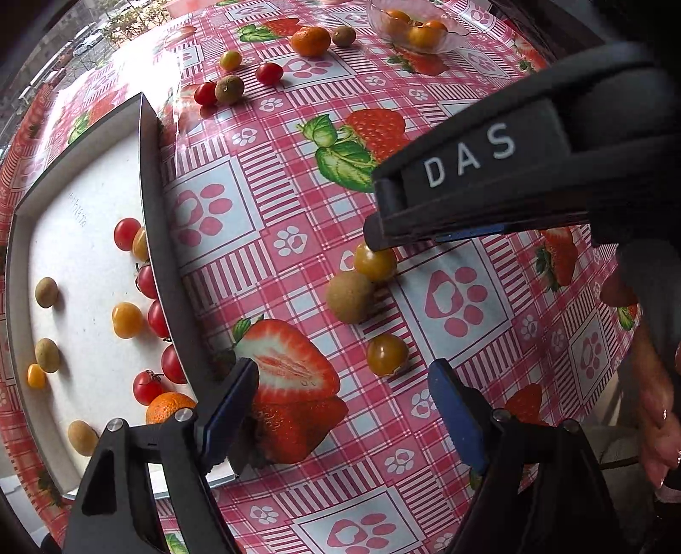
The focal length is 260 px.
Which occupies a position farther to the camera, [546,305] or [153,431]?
[546,305]

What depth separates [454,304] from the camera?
6.05 inches

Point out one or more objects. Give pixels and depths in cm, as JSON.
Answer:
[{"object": "tray", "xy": [149, 179], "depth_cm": 12.3}]

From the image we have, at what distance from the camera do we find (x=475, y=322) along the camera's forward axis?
15.3 centimetres

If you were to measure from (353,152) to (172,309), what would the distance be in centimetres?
14.9

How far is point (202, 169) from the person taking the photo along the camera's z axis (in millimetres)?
151

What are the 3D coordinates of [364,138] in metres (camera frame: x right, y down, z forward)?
(0.016, -0.110, 0.167)

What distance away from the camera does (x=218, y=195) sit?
15.0 centimetres

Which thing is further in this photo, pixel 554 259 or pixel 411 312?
pixel 554 259

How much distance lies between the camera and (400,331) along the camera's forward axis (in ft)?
0.485

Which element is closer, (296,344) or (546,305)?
(296,344)

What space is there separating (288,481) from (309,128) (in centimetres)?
23.6

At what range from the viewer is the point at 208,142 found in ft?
0.511

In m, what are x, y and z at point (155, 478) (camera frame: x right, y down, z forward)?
(-0.123, 0.123, 0.105)

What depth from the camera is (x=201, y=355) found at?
0.126 m

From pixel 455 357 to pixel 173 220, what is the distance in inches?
7.96

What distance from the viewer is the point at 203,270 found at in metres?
0.141

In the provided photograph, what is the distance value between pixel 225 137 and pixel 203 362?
15.6cm
